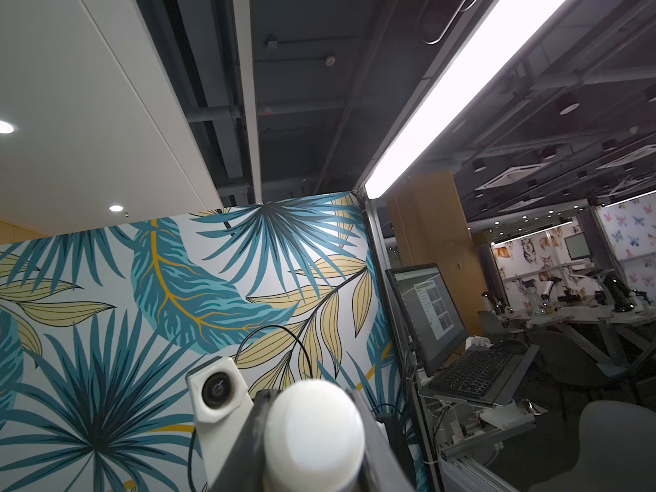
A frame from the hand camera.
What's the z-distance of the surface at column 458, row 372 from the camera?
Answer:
77 cm.
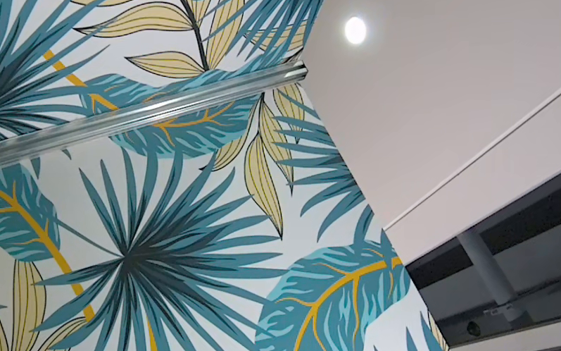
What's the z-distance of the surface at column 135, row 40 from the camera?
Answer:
77 cm.
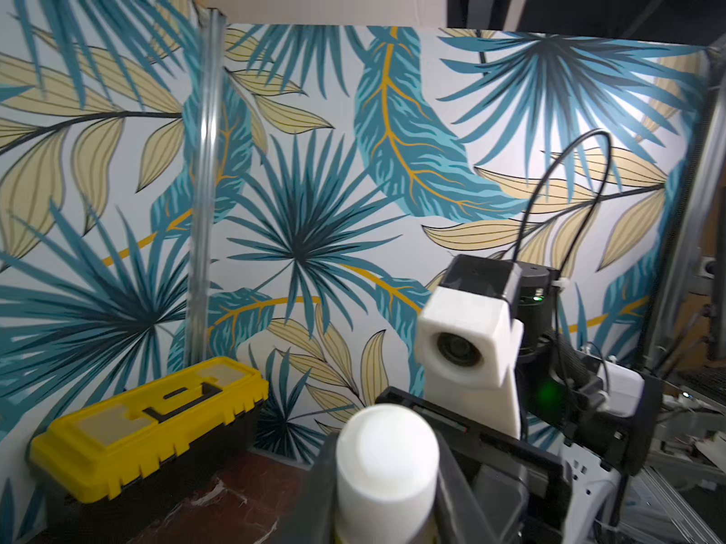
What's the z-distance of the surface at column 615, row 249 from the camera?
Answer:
57 cm.
